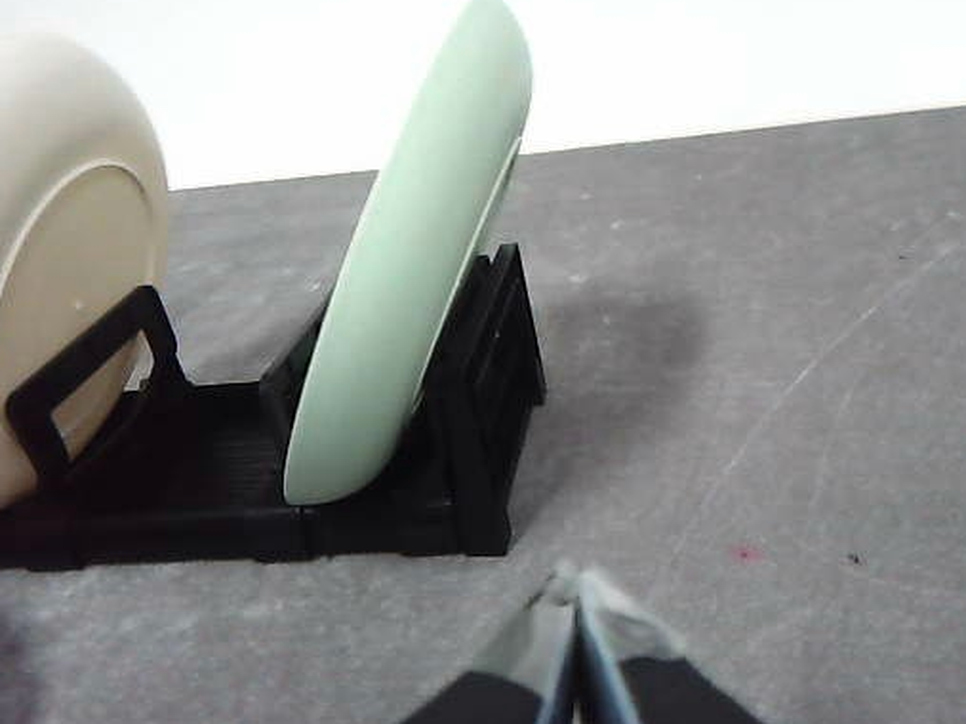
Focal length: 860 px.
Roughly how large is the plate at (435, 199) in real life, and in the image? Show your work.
Actual size ~ 17.3 cm
Edge pixels: (308, 503), (511, 14)
Size in the image = sqrt((511 - 308)**2 + (503 - 14)**2) = 529 px
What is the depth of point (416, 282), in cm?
24.1
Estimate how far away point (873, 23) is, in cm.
67.2
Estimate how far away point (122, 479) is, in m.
0.379
